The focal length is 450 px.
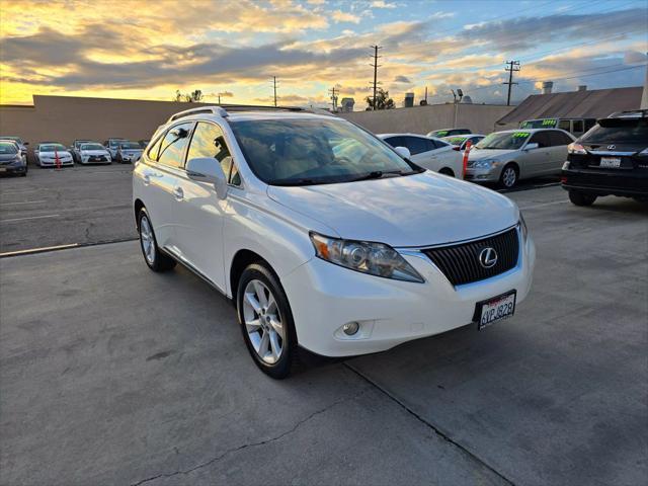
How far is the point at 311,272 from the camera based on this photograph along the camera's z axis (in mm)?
2447

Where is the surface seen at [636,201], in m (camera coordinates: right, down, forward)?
(6.21, -0.81, 9.03)

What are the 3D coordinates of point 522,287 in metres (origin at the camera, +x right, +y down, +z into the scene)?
(1.28, 0.28, 2.92)

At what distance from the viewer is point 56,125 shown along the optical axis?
37.4 meters

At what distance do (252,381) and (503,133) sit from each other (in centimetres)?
1220

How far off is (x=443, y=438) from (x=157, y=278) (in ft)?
12.2

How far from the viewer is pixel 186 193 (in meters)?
3.91

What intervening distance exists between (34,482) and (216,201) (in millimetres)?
1990

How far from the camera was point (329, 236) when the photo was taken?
8.09ft

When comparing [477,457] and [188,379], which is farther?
[188,379]

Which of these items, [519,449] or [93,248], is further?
[93,248]

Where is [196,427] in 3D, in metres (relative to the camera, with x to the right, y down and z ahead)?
(-0.72, 1.04, 2.57)

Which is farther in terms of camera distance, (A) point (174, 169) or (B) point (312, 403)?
(A) point (174, 169)

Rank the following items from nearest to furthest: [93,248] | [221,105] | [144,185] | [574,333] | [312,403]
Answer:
[312,403] < [574,333] < [221,105] < [144,185] < [93,248]

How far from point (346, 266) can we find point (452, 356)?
1338mm

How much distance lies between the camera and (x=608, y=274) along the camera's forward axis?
4.88 meters

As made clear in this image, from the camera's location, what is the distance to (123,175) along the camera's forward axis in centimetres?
2061

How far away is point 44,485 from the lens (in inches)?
85.6

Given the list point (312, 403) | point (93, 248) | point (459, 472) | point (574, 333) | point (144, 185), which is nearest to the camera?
point (459, 472)

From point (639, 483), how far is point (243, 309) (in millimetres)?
2387

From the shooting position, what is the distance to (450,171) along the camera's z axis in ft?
37.0

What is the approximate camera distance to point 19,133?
118 feet

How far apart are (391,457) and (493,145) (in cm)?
1194
